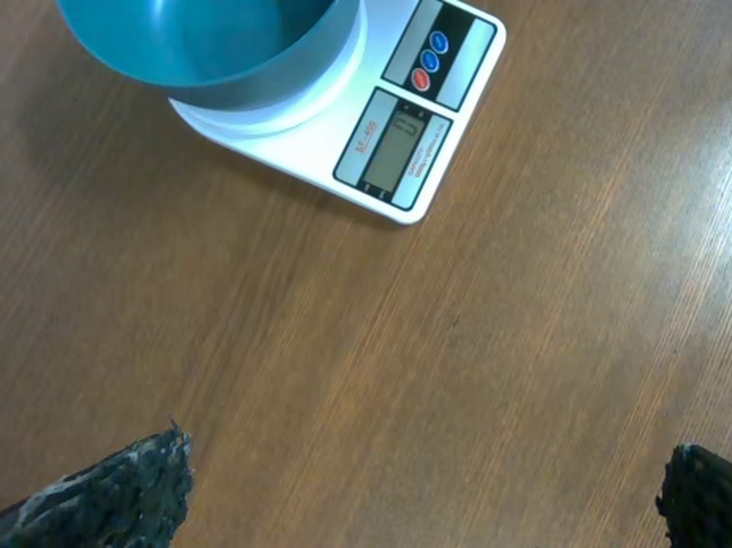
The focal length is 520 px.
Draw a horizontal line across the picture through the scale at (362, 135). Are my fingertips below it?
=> yes
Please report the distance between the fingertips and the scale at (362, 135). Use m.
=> 0.272
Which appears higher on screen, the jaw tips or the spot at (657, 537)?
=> the jaw tips
